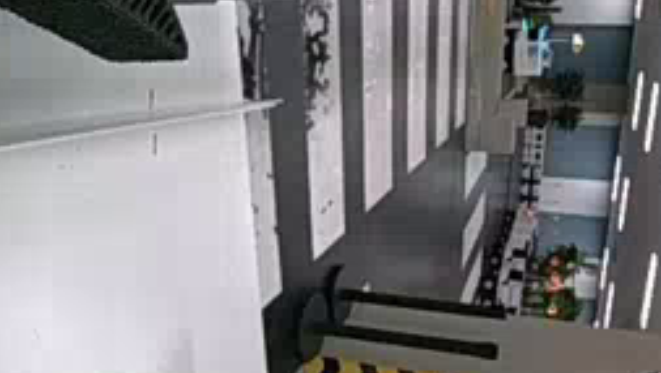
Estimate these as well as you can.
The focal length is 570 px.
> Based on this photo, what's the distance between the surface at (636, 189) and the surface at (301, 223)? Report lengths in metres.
9.714
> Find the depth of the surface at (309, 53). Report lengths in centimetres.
249.9
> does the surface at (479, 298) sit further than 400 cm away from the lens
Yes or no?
yes
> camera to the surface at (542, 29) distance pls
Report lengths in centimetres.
877.9
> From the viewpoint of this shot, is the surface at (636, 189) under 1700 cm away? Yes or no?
yes
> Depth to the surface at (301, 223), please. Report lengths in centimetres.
256.4
